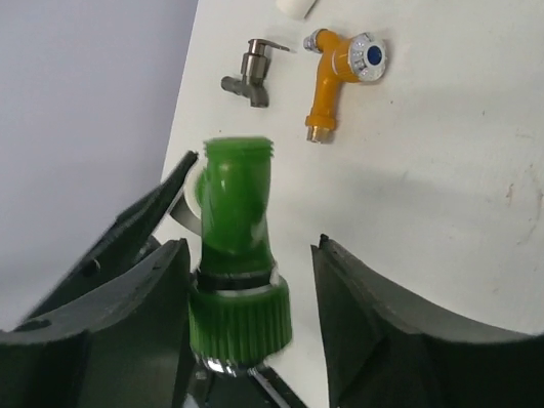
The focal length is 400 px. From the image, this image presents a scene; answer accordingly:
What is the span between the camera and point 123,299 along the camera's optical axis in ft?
0.29

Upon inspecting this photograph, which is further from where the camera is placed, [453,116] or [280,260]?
[280,260]

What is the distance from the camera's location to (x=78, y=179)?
725mm

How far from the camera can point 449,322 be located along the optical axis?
73 mm

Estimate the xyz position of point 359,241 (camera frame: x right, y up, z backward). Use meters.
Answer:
(0.073, -0.032, -0.342)

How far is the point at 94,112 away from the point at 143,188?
0.572 ft

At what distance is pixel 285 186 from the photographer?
16.97 inches

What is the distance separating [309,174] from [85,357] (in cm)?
34.8

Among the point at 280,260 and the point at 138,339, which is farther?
the point at 280,260

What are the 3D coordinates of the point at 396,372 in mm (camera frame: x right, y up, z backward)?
(22, -30, -73)

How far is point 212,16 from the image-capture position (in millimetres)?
628

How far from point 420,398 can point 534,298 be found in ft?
0.70

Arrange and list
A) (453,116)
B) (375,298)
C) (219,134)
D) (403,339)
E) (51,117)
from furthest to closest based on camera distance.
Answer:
(51,117) > (219,134) > (453,116) > (375,298) > (403,339)

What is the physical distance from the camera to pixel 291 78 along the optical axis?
441 millimetres

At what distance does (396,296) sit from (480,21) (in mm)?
260

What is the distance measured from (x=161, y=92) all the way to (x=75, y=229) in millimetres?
310

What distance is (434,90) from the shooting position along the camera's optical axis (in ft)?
0.97

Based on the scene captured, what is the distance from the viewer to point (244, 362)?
5.53 inches

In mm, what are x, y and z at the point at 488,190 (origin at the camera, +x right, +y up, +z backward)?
(138, 9, -260)

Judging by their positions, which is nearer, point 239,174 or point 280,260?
point 239,174

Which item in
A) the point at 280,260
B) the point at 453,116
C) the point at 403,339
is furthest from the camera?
the point at 280,260

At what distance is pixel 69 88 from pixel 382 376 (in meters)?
0.74

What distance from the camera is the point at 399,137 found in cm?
31.9
